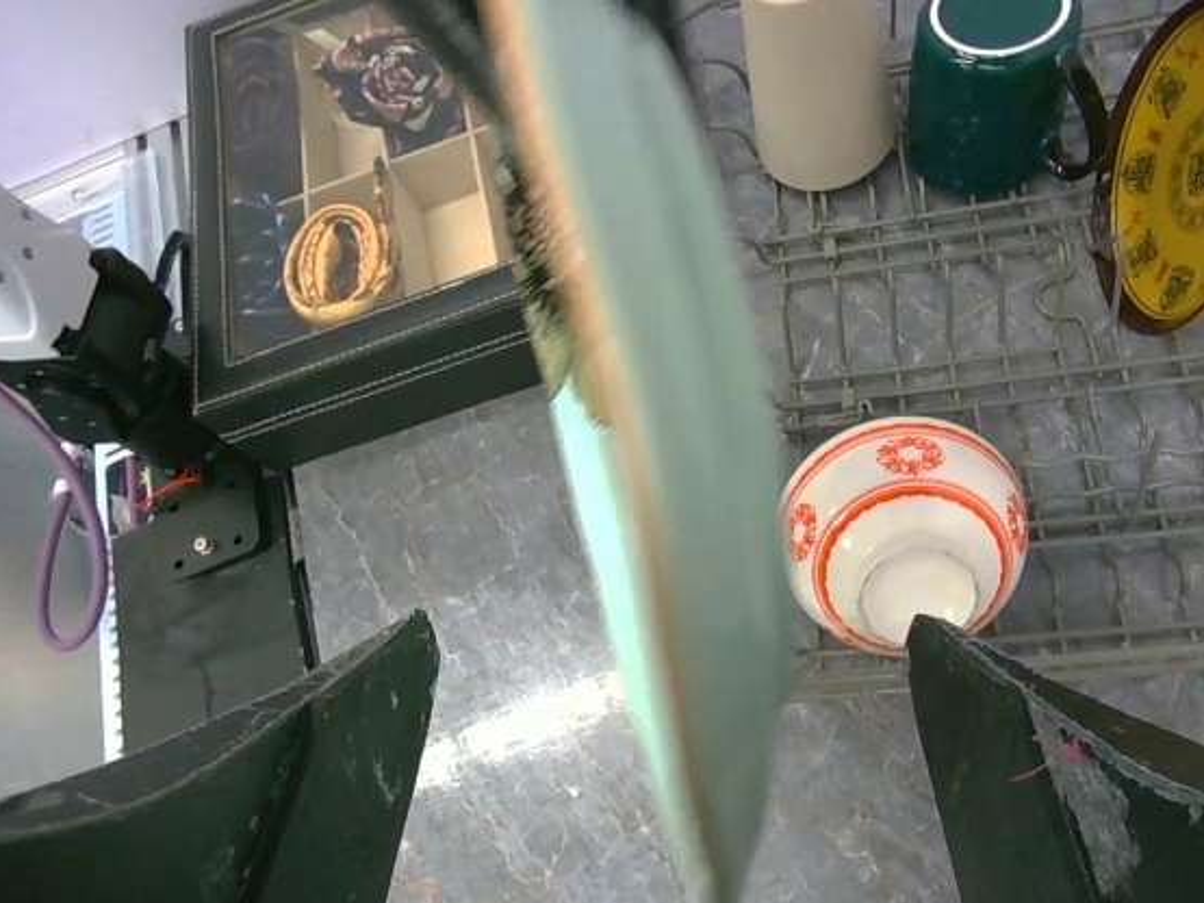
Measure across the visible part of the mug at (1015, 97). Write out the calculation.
Real span ~ 9.8 cm
Edges: (910, 97), (1100, 97)
Span in pixels = 1100 - 910 = 190 px
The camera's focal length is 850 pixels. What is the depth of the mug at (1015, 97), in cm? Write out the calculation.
Depth = focal length * real span / span in pixels = 850 * 9.8 / 190 = 43.8 cm
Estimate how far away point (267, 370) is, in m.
0.464
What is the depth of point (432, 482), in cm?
50.9
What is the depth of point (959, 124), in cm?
45.9
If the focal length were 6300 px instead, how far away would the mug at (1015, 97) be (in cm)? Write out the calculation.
Depth = focal length * real span / span in pixels = 6300 * 9.8 / 190 = 324.9 cm
